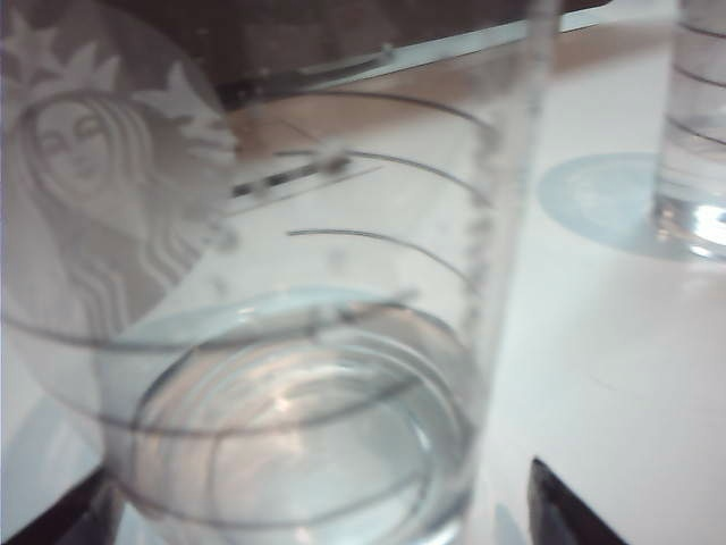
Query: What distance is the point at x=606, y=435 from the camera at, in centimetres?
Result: 13.9 centimetres.
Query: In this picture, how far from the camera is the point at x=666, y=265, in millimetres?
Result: 202 millimetres.
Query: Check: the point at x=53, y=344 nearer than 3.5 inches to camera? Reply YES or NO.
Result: NO.
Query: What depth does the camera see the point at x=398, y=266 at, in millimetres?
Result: 213 millimetres.
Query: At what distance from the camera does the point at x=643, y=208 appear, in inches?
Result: 9.4 inches.
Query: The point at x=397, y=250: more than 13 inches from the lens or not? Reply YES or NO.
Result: NO.
